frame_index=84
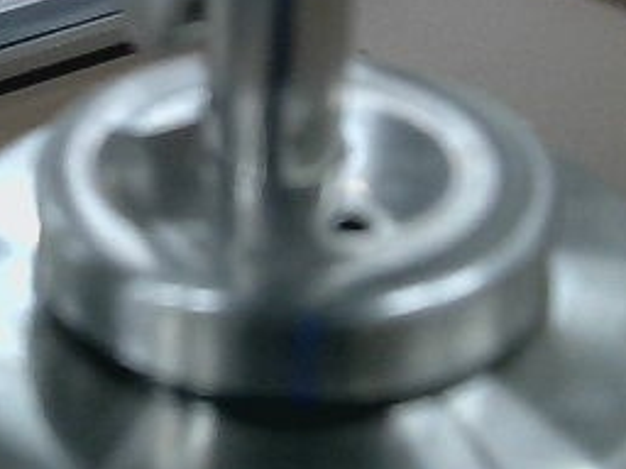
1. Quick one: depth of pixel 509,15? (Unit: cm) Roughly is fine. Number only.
47
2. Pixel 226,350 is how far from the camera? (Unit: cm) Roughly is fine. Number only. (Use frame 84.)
16
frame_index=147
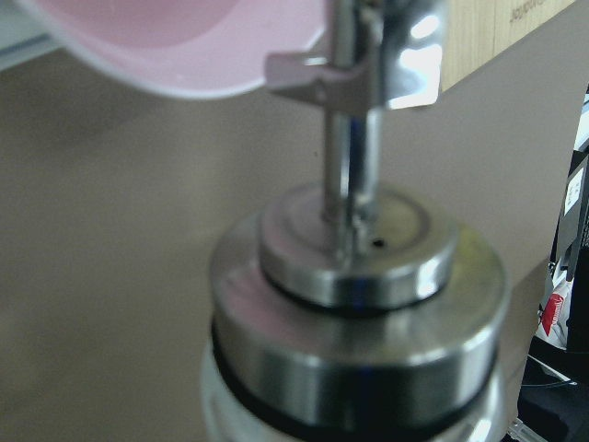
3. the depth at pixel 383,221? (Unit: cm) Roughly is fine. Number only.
16
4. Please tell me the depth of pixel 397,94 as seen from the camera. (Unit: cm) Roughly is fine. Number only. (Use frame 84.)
20
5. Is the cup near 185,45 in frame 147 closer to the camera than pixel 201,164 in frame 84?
yes
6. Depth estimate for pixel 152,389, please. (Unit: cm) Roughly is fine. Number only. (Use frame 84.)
17
